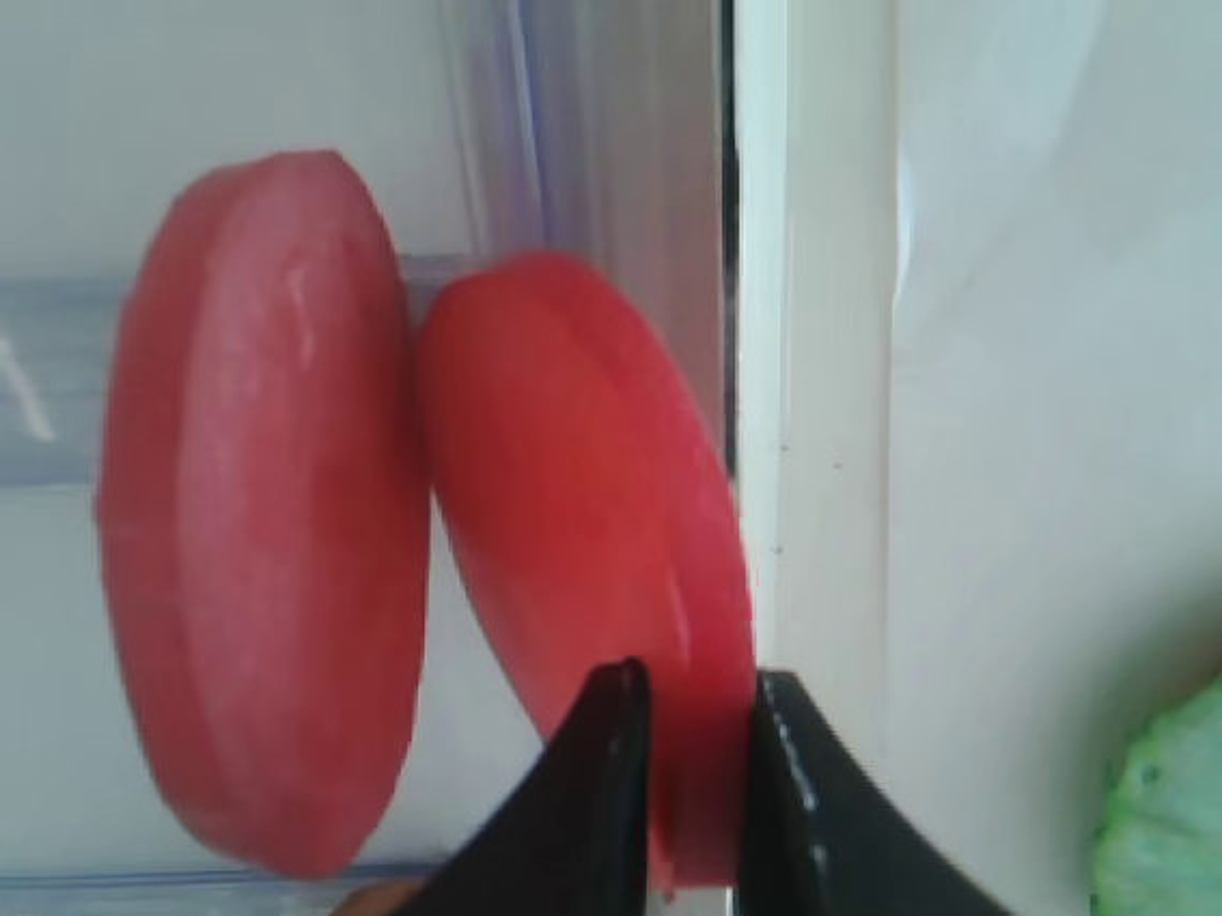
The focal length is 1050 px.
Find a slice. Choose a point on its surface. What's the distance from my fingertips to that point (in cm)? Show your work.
Where the fingertips would meet: at (698, 714), depth ≈ 12.1 cm
Slice: at (264, 483), depth ≈ 9.7 cm
Forward = object depth - fingertip depth = 9.7 - 12.1 = -2.4 cm
Right of the fingertips ≈ -4.0 cm
Down from the fingertips ≈ -2.7 cm
Distance = √(forward² + right² + down²) = √((-2.4)² + (-4.0)² + (-2.7)²) = 5.4 cm
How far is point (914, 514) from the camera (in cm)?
18.1
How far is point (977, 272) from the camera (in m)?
0.16
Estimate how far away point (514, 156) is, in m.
0.15
